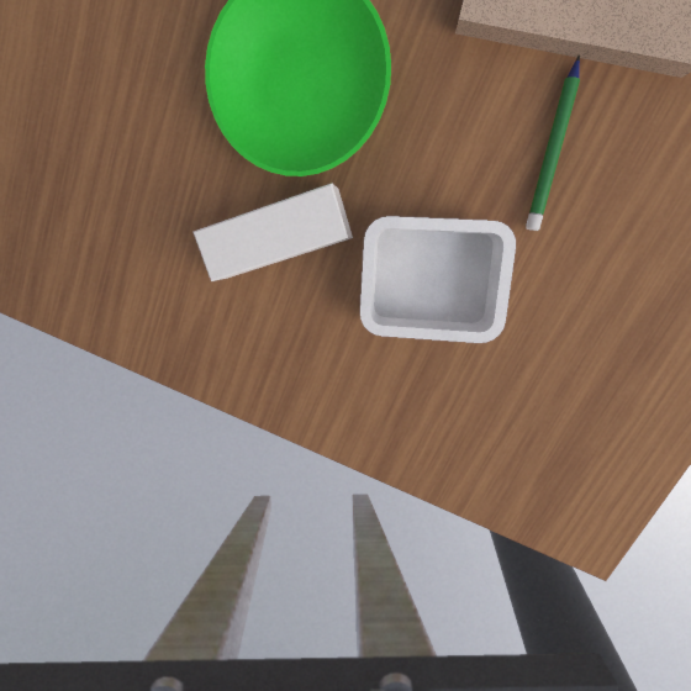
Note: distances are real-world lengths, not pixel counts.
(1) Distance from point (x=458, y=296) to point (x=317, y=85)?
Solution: About 17 cm
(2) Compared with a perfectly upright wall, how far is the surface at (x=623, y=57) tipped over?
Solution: About 1°
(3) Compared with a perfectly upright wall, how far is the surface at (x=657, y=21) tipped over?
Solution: About 90°
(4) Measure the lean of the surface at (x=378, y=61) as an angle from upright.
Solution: About 39°
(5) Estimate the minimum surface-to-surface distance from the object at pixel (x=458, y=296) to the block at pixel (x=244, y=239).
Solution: About 1 cm
